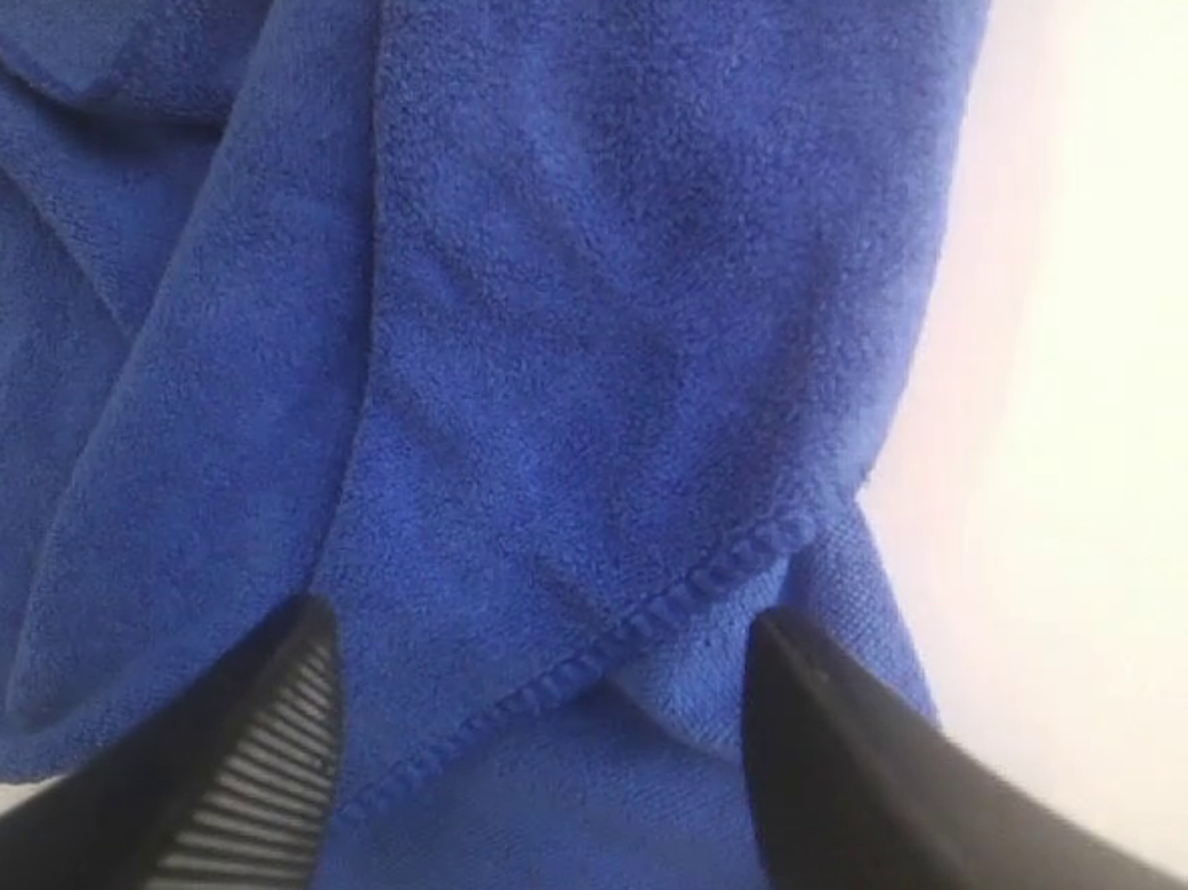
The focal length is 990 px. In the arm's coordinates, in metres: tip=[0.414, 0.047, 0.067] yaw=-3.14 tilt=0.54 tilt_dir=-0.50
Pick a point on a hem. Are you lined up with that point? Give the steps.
Hem: pixel (705, 588)
Where the gripper would land: (657, 597)
Error right in the image ≈ 0.008 m
Error up in the image ≈ 0.003 m
Image right, in the arm's axes = (cos(yaw), sin(yaw)) = (cos(-3.14), sin(-3.14)) = (-1.000, -0.002)
Image up, in the arm's axes = (-sin(yaw), cos(yaw)) = (0.002, -1.000)
Move = error right * image right + error up * image up = 0.008 * (-1.000, -0.002) + 0.003 * (0.002, -1.000) = (-0.008, -0.003) m
Goal = tip + move = (0.414, 0.047) + (-0.008, -0.003) = (0.406, 0.044) m
Distance to move = sqrt((-0.008)^2 + (-0.003)^2) = 0.009 m
Lined up (within 0.02 m)? 0.009 < 0.02, so yes
